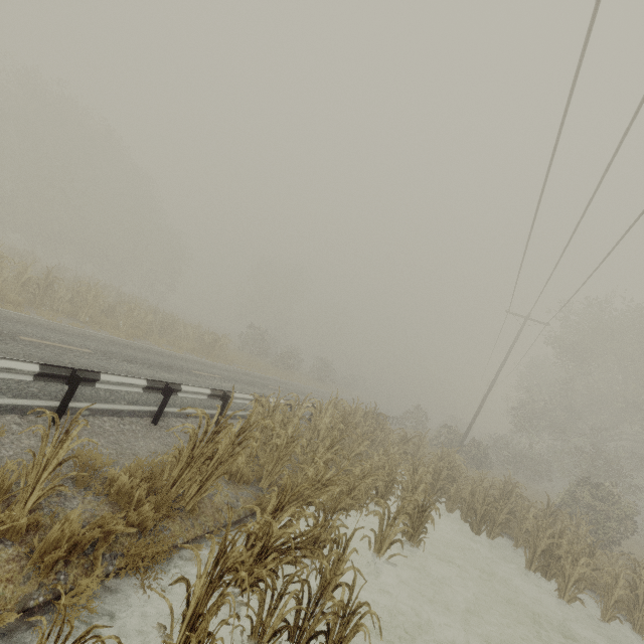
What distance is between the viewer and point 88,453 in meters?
4.25

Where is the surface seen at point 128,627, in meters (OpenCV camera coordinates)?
(-2.04, 3.22, 3.39)

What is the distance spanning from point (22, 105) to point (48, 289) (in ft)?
99.7

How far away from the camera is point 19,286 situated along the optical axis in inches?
503

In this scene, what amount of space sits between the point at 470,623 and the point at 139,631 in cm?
653

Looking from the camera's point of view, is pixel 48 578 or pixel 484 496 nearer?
pixel 48 578

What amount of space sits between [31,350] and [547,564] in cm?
1482

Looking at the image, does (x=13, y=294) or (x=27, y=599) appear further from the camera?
(x=13, y=294)

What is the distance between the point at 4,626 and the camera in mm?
2668

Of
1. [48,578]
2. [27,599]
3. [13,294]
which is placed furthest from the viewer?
[13,294]

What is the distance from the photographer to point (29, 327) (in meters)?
9.33

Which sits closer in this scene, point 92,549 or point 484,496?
point 92,549

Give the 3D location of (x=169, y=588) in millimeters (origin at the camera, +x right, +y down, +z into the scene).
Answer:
(-1874, 3272, 3959)

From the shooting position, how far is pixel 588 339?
2588 centimetres

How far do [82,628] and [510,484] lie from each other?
1395cm

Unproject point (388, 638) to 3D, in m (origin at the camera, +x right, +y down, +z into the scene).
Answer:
(1.08, 5.11, 5.20)

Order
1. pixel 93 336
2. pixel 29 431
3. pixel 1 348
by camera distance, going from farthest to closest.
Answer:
1. pixel 93 336
2. pixel 1 348
3. pixel 29 431

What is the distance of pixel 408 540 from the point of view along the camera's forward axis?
25.3 ft

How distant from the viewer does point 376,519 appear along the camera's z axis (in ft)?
31.2
